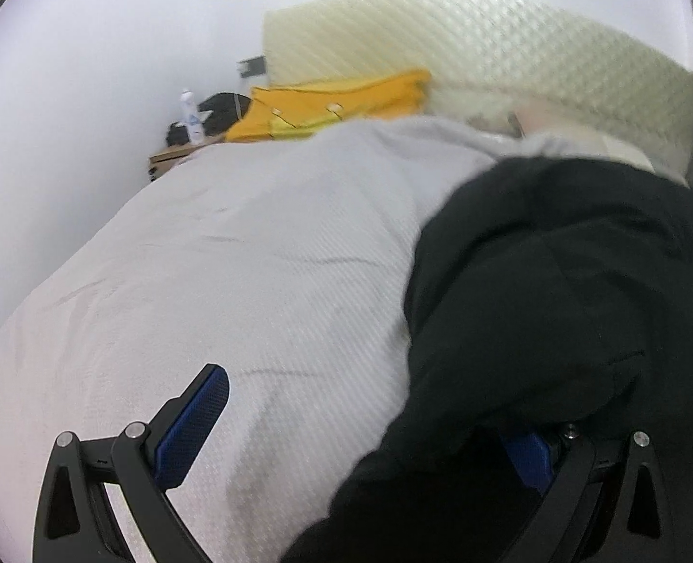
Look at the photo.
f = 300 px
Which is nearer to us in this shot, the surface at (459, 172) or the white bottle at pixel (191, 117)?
surface at (459, 172)
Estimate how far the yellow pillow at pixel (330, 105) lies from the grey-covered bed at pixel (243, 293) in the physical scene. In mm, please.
765
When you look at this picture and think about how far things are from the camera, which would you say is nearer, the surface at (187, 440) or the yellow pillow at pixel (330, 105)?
surface at (187, 440)
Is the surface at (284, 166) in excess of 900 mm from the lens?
No
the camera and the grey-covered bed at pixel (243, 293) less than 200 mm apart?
No
